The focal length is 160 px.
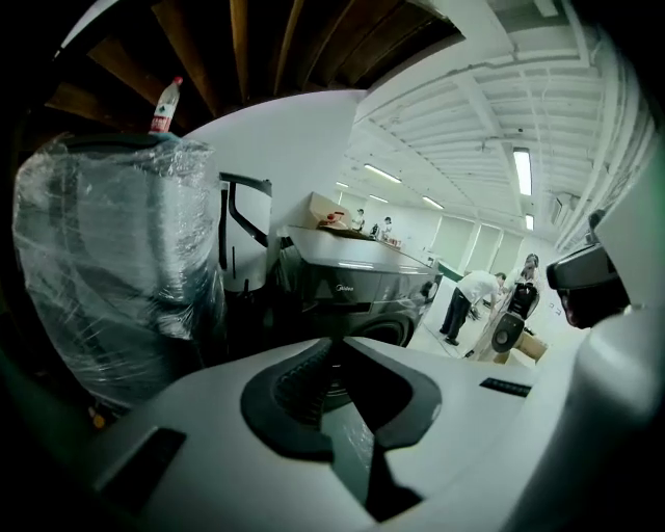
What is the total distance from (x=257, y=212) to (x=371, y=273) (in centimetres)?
94.2

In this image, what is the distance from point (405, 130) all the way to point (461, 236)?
194.60 inches

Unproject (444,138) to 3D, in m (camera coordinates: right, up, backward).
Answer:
(1.693, 1.935, -1.748)

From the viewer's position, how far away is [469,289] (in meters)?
1.676

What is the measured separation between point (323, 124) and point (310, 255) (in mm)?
1693

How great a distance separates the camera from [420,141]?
6.963 ft

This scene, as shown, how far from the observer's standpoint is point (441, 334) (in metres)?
2.027

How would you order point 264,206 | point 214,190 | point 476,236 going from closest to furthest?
1. point 214,190
2. point 264,206
3. point 476,236

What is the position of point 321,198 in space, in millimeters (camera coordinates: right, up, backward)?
(-142, 694, -1612)

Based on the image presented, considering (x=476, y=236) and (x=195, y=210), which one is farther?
(x=476, y=236)

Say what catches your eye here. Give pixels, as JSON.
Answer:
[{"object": "bottle", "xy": [166, 105]}]

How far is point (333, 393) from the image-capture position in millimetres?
552

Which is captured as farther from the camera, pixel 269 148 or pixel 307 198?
pixel 307 198

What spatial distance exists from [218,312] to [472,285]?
250.7 centimetres

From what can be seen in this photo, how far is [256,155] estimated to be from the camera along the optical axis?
1158mm

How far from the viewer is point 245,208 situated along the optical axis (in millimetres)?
911

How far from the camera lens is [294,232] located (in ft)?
2.052

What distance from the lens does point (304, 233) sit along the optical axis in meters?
0.657
